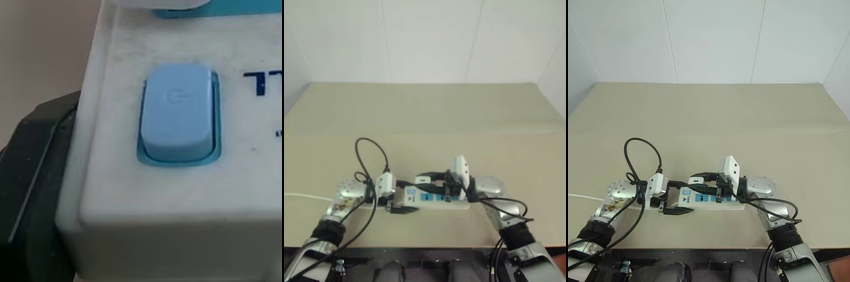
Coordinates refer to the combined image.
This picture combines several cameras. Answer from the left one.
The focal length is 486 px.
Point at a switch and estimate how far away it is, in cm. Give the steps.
Location: (177, 112)
Endpoints: (141, 112), (217, 114)
Apparent size = √((217 - 141)² + (114 - 112)²) = 76 px
Actual size ≈ 1.1 cm
Distance from the camera = focal length · actual size / apparent size = 486 · 1.1 / 76 = 7.0 cm
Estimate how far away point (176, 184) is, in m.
0.067
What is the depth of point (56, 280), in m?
0.067
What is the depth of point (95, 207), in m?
0.066
